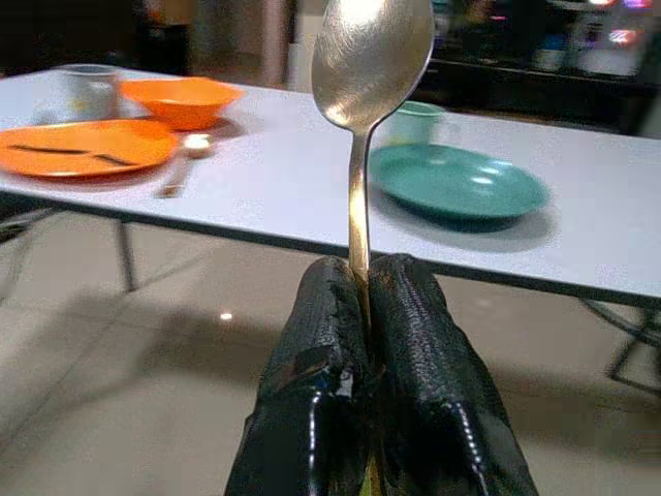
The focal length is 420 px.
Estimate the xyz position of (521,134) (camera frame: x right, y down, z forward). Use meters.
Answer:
(0.390, -0.222, 0.852)

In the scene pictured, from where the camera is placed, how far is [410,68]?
0.123 m

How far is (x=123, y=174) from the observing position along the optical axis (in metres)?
0.487

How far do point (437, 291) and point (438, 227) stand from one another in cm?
37.8

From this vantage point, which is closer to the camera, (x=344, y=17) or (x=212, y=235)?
(x=344, y=17)

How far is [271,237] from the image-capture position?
15.81 inches

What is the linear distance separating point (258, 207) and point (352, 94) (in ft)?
1.085

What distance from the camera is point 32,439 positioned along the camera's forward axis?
0.891 meters

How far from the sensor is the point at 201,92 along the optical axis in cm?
72.7

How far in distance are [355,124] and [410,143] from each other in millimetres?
482

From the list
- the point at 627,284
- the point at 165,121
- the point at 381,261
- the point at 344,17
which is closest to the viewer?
the point at 381,261

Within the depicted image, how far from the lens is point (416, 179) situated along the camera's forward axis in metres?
0.544

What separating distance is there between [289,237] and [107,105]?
0.426 m

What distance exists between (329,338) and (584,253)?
449 millimetres

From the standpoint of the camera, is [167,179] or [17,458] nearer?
[167,179]

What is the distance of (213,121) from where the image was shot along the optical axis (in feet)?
2.212

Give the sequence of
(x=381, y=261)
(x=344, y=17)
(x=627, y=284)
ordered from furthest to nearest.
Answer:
(x=627, y=284) > (x=344, y=17) > (x=381, y=261)

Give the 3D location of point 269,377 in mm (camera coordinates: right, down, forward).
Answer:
(-9, 21, 65)

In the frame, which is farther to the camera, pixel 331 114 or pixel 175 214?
pixel 175 214

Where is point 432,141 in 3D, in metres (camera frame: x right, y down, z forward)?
(0.148, -0.148, 0.604)

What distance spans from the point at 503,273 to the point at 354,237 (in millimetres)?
315

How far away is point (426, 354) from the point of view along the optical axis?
0.204ft

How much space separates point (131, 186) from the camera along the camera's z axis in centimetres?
46.6
